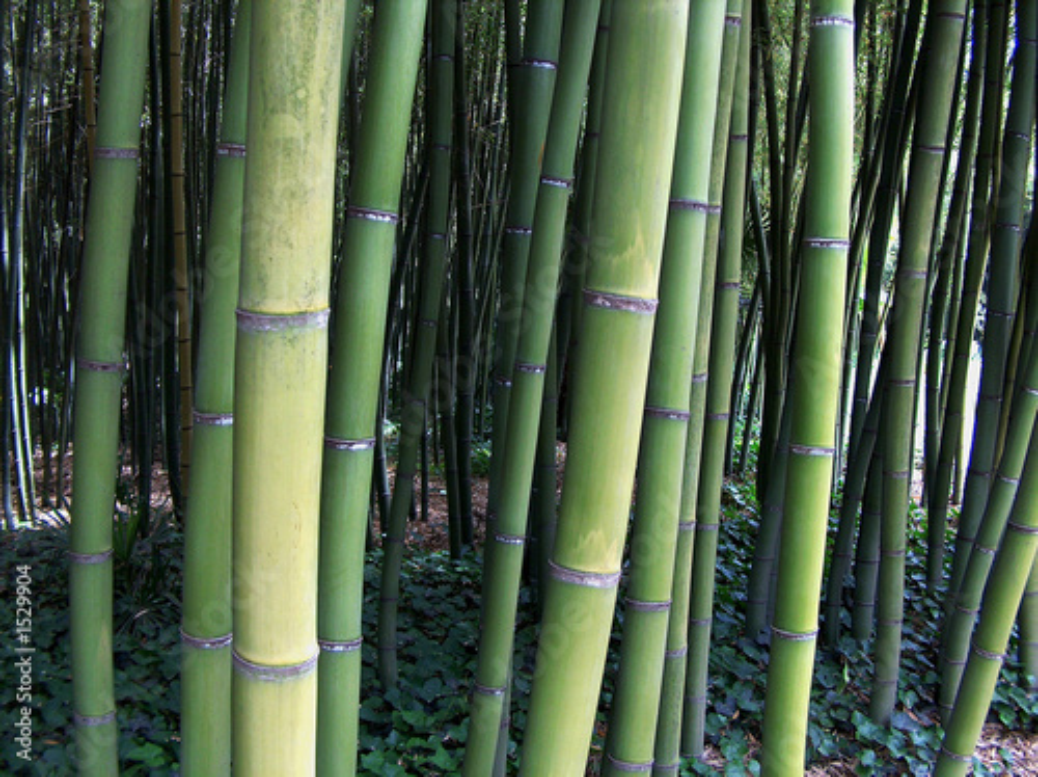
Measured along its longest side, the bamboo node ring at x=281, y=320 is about 0.1 m.
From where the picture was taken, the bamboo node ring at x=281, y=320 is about 1.5 m away.
